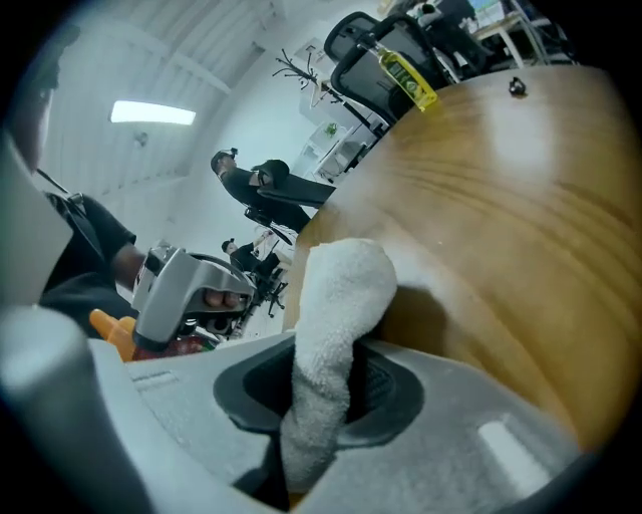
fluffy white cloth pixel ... (336, 322)
